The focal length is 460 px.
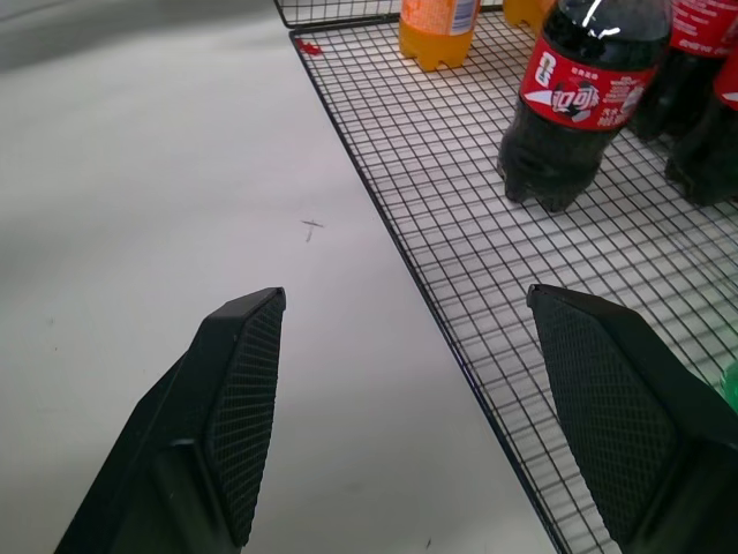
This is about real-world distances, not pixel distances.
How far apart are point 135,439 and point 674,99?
0.354 m

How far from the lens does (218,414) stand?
0.202ft

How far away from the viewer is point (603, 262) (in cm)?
26.0

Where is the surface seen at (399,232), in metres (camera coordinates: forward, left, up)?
(0.266, -0.021, 0.025)

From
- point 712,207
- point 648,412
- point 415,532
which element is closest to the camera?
point 648,412

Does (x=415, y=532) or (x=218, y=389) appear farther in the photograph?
(x=415, y=532)

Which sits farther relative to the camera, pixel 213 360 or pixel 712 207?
pixel 712 207

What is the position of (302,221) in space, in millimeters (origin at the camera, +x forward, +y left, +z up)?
(266, 36, 32)

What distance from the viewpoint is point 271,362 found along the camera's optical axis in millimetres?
89

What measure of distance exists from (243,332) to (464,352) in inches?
6.47

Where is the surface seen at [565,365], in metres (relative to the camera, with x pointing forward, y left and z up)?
(0.085, -0.038, -0.017)

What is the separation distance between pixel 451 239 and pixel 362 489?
14.8 centimetres

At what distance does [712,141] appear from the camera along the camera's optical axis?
0.268 meters

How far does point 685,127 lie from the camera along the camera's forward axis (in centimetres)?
30.4

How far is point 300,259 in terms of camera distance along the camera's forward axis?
0.818 feet

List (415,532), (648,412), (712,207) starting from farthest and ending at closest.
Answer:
(712,207) → (415,532) → (648,412)

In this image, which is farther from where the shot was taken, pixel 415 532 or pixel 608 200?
pixel 608 200

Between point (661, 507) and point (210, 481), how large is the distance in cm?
6.1

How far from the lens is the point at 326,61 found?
14.74 inches

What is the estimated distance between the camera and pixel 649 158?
1.043ft

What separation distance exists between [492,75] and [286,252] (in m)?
0.244

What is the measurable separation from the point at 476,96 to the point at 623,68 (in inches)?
5.94

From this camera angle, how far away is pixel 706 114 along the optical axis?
0.265 metres
